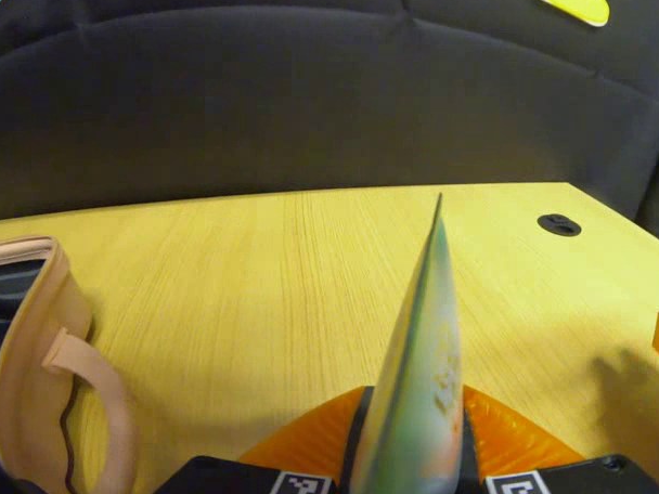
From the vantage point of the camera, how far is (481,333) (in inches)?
8.50

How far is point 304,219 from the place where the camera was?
1.168ft

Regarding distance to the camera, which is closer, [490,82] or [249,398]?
[249,398]

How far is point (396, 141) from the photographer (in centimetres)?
36.7

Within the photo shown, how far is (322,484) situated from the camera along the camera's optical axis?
67 millimetres

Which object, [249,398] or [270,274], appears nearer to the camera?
[249,398]

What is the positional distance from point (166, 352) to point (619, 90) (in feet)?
2.10

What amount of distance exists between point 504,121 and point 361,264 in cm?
27.3

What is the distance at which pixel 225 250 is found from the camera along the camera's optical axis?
30.7 centimetres

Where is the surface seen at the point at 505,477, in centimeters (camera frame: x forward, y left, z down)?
(6.0, -3.7, 6.5)

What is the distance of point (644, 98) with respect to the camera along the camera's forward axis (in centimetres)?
34.3

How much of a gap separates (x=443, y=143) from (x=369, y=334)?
10.79 inches

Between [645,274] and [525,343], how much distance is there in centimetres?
20.3

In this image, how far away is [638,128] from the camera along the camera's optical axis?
0.38 metres

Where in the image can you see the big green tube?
(418, 378)

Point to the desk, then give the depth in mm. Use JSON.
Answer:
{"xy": [240, 291], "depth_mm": 260}

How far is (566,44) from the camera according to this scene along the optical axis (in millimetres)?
288

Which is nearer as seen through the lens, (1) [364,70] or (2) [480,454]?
(2) [480,454]

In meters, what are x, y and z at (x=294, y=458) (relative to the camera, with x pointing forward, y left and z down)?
(0.083, 0.015, 0.068)
